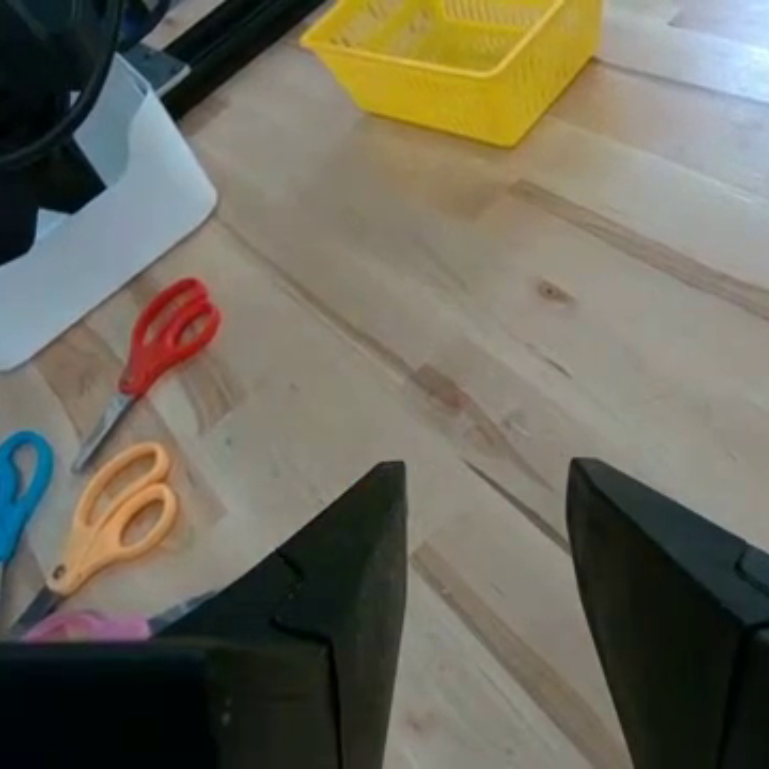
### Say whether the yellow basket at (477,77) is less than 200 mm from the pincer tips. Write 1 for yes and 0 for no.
0

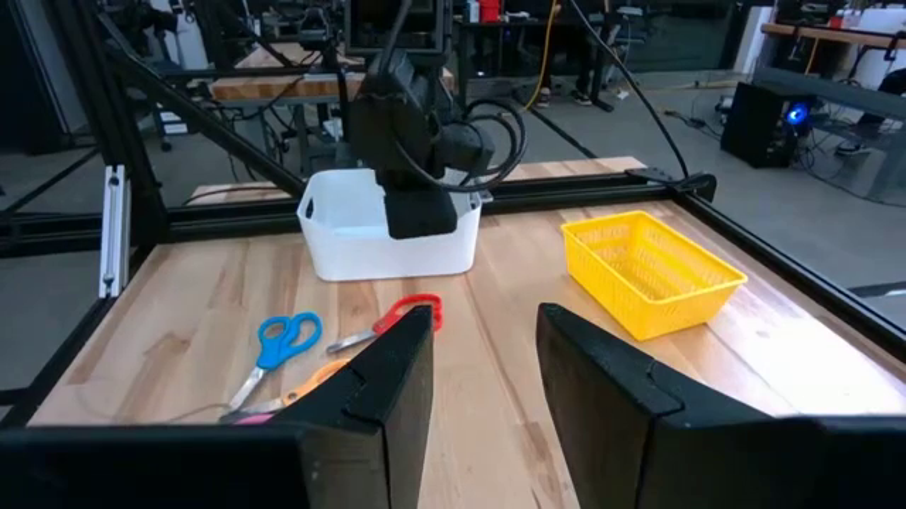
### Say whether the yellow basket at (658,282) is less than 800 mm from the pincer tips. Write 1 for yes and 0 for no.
1

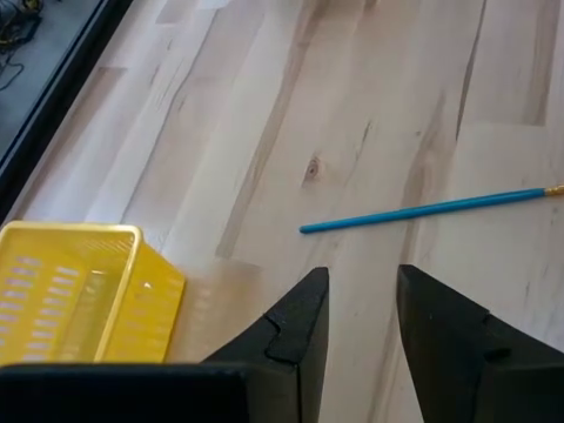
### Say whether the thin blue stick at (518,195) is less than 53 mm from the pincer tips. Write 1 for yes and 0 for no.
0

